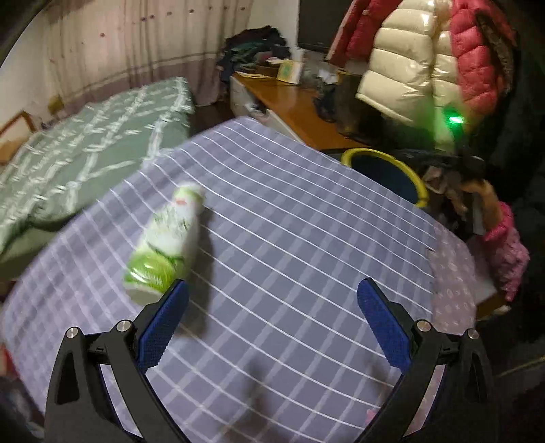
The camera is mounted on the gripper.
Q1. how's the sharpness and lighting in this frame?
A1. Slightly soft, indoor light, dark upper right.

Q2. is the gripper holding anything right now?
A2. No, there's nothing between its fingers.

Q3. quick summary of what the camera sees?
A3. An open black gripper is over a checked cloth with a light green cylindrical object lying on it, with a patterned green cover, a wooden surface and puffy jackets in the background.

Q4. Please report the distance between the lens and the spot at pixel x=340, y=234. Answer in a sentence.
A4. The camera is 254 millimeters from the spot at pixel x=340, y=234.

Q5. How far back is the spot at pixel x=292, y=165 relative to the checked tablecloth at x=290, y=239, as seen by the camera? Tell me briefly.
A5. About 93 millimeters.

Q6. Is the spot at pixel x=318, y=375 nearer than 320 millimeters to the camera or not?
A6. yes

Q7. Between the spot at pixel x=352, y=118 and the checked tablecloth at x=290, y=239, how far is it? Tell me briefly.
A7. About 742 millimeters.

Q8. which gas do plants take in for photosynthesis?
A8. Carbon dioxide

